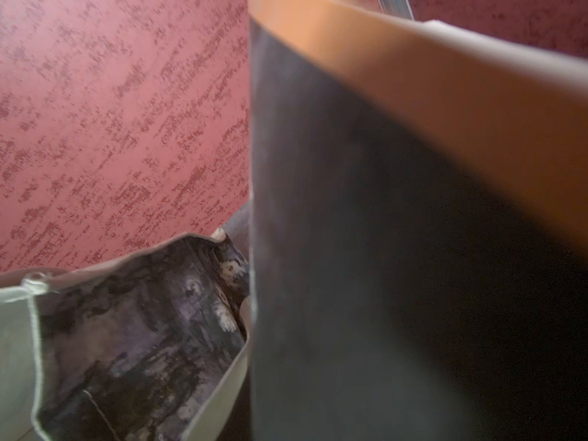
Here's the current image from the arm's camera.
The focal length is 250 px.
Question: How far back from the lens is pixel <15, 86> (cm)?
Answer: 38.7 cm

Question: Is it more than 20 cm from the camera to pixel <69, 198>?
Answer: yep

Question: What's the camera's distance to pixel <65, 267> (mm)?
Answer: 597 mm

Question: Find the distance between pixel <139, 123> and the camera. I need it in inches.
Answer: 18.7 in

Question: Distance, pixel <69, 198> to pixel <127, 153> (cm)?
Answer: 16.4 cm

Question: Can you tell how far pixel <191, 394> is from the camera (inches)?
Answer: 8.3 in

